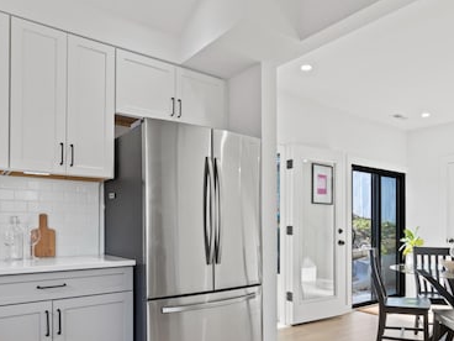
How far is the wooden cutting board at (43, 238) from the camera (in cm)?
278.3
